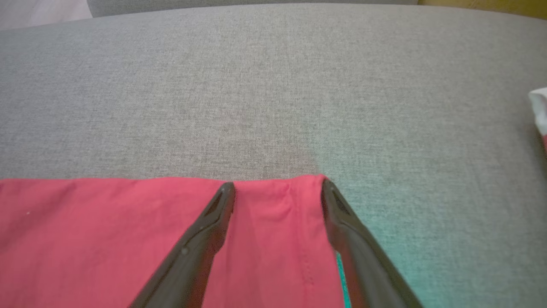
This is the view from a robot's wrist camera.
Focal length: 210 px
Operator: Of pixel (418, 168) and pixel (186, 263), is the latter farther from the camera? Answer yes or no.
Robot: No
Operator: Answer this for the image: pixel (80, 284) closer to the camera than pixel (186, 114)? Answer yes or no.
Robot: Yes
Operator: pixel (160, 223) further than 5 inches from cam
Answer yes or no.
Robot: No
